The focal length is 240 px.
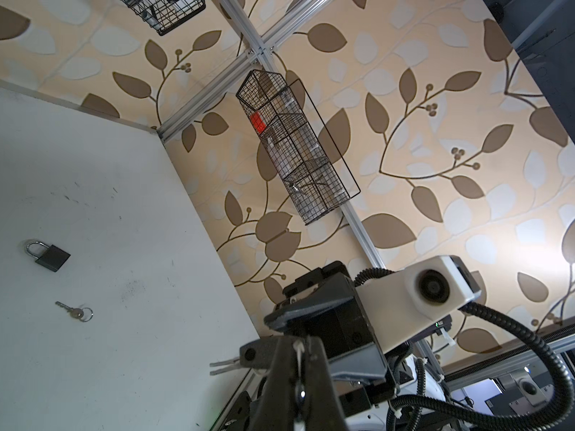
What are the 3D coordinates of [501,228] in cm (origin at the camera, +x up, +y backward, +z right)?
(-3.0, -57.8, 54.6)

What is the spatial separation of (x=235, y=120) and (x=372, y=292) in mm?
727

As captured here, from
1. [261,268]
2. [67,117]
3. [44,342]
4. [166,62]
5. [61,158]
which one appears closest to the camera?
[44,342]

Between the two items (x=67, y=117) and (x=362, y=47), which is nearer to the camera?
(x=67, y=117)

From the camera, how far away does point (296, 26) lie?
0.696 meters

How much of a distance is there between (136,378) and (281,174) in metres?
0.461

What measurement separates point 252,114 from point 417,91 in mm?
441

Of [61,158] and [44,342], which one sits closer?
[44,342]

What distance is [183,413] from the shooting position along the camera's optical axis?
0.449 metres

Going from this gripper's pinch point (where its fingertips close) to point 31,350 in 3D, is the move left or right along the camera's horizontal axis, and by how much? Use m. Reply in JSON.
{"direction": "left", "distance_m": 0.339}

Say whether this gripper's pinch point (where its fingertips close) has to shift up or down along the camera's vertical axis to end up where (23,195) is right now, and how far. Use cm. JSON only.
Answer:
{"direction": "up", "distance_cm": 8.2}

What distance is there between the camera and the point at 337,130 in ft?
2.251

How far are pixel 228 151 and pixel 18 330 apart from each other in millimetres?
598

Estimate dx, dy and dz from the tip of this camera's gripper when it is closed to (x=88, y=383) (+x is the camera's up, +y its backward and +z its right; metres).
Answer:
(-0.175, -0.271, -0.290)

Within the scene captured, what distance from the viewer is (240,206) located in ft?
2.629

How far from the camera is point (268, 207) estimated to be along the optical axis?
77.2cm

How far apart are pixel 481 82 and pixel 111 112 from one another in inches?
38.18

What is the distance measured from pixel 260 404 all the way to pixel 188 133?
897 mm

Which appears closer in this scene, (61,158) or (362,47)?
(61,158)

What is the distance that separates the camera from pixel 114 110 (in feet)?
2.212

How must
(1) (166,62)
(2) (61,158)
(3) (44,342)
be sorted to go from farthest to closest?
(1) (166,62), (2) (61,158), (3) (44,342)

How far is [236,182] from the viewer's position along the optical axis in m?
0.799

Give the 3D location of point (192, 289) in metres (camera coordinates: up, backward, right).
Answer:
(-0.169, -0.601, -0.231)

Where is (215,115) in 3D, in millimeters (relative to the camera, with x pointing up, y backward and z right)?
(309, -808, -235)

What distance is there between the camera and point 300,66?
70.8 cm

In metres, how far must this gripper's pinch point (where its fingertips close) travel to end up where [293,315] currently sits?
0.050

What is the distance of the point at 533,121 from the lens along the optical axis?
54.7 cm
